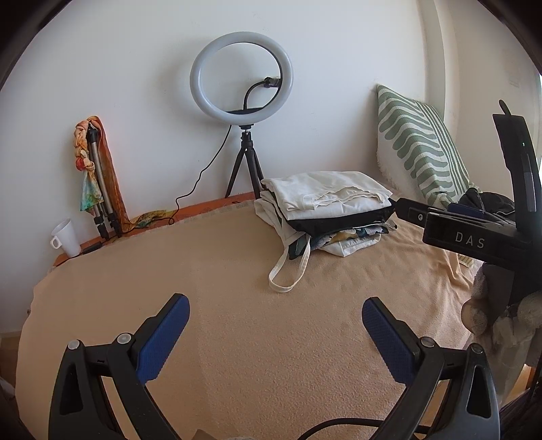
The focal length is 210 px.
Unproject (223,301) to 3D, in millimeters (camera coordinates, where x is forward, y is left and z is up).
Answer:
(295, 75, -103)

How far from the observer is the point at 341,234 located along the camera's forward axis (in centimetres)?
36.2

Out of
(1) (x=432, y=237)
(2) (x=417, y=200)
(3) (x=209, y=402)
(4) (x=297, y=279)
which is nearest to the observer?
(1) (x=432, y=237)

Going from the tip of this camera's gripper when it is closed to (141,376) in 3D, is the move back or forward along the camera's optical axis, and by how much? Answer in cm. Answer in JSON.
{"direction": "back", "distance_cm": 7.9}

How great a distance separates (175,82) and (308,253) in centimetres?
51.9

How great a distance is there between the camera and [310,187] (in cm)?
42.5

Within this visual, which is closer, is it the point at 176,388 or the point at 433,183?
the point at 176,388

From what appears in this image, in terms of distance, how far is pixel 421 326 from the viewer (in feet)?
0.747

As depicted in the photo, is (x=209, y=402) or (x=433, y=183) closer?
(x=209, y=402)

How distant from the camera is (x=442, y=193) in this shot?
53.7 centimetres

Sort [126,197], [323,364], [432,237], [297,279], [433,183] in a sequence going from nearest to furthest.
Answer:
[432,237]
[323,364]
[297,279]
[126,197]
[433,183]

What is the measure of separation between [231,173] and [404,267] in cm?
50.9

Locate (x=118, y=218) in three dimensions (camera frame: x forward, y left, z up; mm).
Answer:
(443, 415, 41)

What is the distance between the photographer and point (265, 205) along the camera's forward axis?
0.459 metres

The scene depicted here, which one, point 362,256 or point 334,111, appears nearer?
point 362,256

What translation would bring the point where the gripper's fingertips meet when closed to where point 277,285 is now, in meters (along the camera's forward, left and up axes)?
(0.184, -0.006, -0.045)

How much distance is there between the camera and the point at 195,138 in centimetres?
48.7

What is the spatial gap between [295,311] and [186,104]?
1.756 feet

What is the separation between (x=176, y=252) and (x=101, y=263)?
0.696ft

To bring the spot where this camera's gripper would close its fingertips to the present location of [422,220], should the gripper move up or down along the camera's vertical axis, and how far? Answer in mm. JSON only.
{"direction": "up", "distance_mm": 45}

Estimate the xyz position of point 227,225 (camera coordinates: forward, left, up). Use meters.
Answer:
(0.467, 0.106, 0.018)

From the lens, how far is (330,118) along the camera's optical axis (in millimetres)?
624

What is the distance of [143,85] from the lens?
1.115 ft

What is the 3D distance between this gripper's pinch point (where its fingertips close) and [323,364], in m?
0.161

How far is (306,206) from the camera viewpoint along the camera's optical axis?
0.326 m

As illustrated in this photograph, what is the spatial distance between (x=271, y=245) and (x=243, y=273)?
90 mm

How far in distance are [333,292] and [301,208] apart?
0.143 meters
